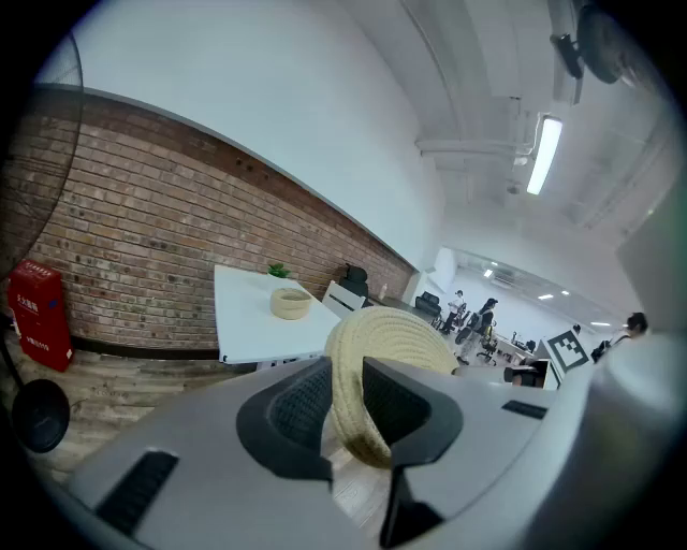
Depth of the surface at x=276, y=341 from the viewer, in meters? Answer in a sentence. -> Seen from the camera, the surface at x=276, y=341 lies at a depth of 0.487 m.
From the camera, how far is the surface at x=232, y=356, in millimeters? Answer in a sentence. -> In camera coordinates, the surface at x=232, y=356 has a depth of 341 mm.
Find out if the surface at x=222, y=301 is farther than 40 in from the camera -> No
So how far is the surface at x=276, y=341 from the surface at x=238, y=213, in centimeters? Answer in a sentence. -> The segment joining the surface at x=276, y=341 and the surface at x=238, y=213 has a length of 84.1 cm.
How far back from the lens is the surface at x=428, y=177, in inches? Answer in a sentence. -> The camera is separated from the surface at x=428, y=177 by 83.1 in.
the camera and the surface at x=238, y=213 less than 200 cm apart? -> Yes
